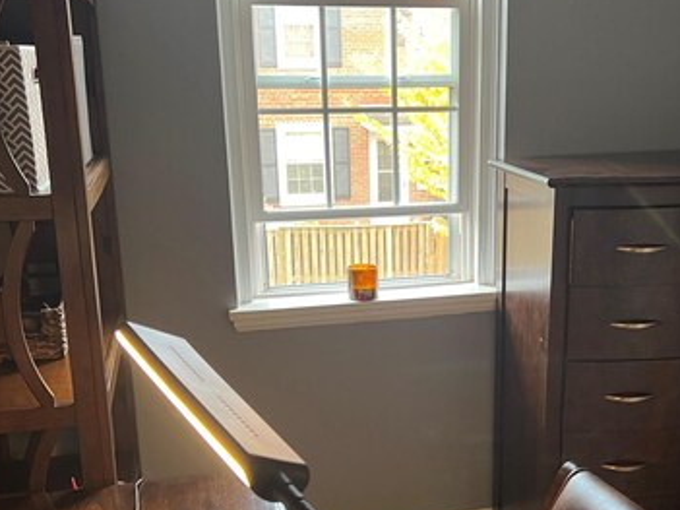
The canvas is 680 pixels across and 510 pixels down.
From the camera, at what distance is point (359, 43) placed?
2.67 meters

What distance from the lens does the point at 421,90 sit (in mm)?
2743

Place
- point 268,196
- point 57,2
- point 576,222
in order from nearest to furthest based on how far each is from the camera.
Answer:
point 57,2 < point 576,222 < point 268,196

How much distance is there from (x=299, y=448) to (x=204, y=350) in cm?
44

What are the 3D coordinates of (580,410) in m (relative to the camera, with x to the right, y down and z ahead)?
(0.65, 0.42, 2.40)

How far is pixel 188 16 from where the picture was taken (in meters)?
2.47

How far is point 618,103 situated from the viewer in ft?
8.96

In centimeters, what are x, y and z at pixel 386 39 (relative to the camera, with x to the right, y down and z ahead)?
(14, -63, 269)

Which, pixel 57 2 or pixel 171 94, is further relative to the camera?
pixel 171 94

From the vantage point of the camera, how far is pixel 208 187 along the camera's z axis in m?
2.57

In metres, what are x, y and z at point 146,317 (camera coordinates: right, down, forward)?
(-0.54, 0.18, 2.60)

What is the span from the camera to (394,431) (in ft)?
9.25

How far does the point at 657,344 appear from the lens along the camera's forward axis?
2.34 m

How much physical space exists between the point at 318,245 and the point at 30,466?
107cm

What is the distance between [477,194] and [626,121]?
0.51m

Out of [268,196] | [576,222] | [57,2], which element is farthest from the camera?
[268,196]

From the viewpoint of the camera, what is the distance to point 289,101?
8.76 ft

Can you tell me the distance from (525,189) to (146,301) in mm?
1101

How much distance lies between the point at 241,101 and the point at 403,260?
689mm

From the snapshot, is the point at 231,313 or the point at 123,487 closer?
the point at 123,487

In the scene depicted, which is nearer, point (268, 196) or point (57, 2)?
point (57, 2)

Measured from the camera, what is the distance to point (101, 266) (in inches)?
97.9

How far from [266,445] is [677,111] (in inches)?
92.7
